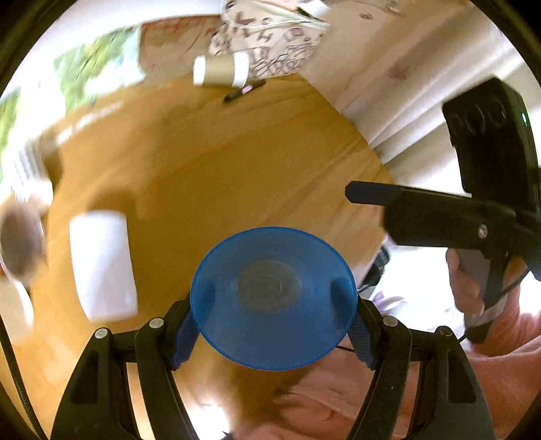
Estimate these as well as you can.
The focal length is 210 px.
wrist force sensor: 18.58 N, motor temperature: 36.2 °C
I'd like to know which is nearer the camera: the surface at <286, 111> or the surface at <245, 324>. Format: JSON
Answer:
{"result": "surface at <245, 324>"}
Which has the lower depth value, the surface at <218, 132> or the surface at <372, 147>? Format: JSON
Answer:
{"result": "surface at <218, 132>"}
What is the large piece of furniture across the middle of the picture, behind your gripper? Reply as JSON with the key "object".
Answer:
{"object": "wooden table"}
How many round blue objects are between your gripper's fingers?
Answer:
Just one
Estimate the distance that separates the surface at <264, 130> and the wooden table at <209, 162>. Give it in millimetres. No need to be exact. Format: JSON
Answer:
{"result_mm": 112}
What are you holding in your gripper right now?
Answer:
A round blue object
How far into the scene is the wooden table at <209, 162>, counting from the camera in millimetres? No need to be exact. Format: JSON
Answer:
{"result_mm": 259}
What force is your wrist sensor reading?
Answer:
The wrist force sensor reads 18.58 N.
